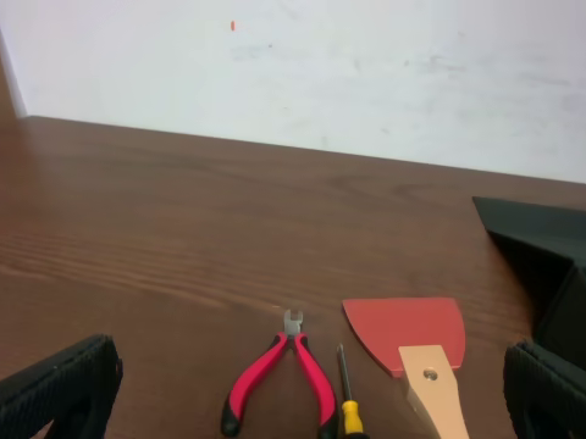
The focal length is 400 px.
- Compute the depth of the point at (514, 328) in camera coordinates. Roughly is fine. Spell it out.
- thirteen inches
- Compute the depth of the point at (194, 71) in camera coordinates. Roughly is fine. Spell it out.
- twenty-four inches
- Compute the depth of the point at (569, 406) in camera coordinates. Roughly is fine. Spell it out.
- three inches
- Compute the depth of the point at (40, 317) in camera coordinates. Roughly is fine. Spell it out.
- thirteen inches
